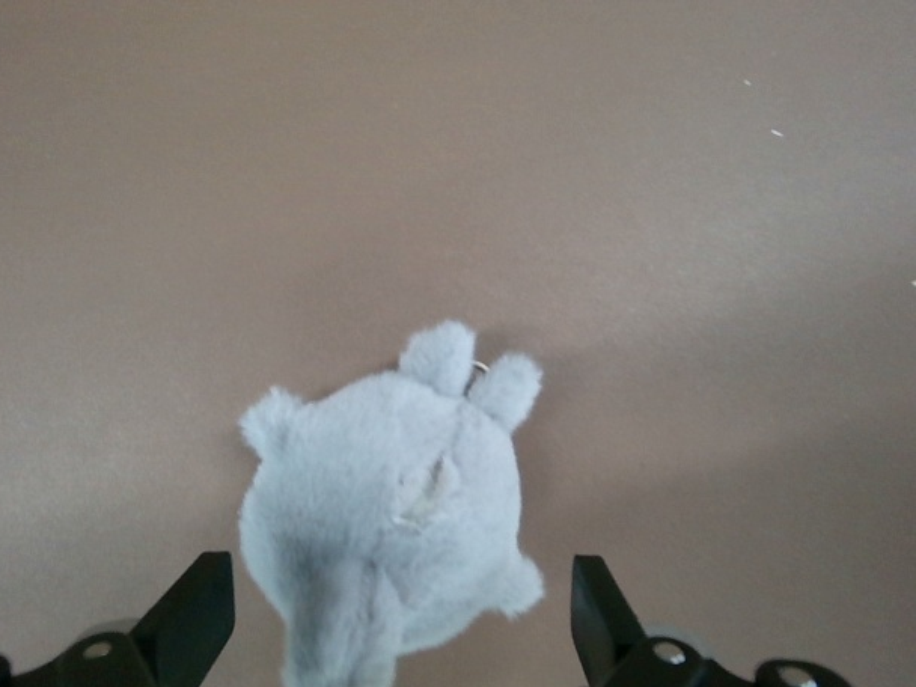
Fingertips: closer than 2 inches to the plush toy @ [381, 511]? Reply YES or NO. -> YES.
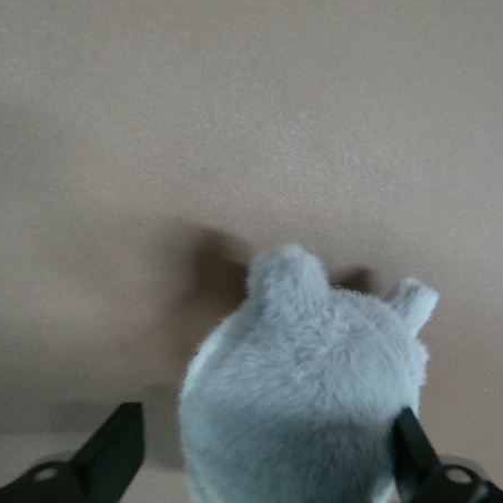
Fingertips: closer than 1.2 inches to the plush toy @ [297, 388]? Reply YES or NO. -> NO.
